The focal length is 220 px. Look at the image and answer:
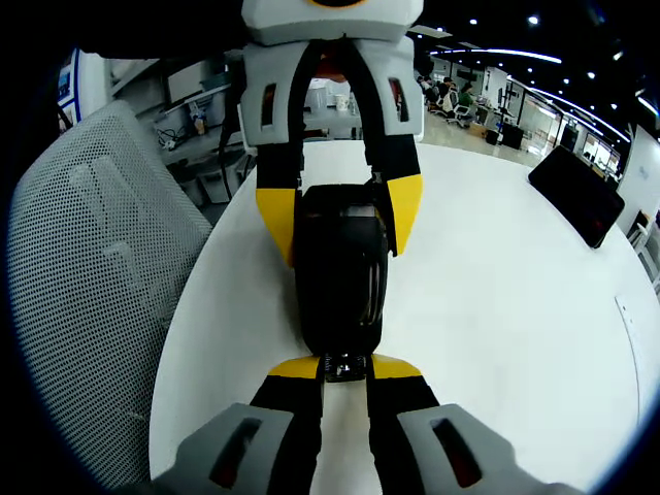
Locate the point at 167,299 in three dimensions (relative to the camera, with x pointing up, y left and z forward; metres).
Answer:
(-0.044, 0.164, 0.160)

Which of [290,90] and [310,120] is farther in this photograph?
[310,120]

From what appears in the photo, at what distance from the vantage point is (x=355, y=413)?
0.344ft

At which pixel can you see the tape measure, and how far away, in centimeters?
(340, 268), 9.9 centimeters

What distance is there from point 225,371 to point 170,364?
2.11 inches

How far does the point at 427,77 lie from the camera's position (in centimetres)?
365.4

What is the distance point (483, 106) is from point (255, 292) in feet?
16.986

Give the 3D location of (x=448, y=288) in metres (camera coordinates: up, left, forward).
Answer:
(-0.029, -0.092, 0.165)

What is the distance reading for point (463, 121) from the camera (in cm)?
336.5

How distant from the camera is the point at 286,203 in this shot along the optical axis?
0.355ft

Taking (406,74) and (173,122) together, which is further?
(173,122)

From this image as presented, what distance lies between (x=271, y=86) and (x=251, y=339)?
0.523ft

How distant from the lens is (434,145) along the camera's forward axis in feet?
1.379

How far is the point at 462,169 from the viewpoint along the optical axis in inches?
13.15

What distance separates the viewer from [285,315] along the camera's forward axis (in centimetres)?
15.3

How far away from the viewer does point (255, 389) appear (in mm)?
114

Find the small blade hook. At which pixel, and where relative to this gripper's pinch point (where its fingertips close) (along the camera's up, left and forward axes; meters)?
[345, 363], offset (0.001, -0.001, -0.015)

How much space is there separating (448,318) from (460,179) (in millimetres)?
259

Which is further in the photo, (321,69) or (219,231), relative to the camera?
(219,231)
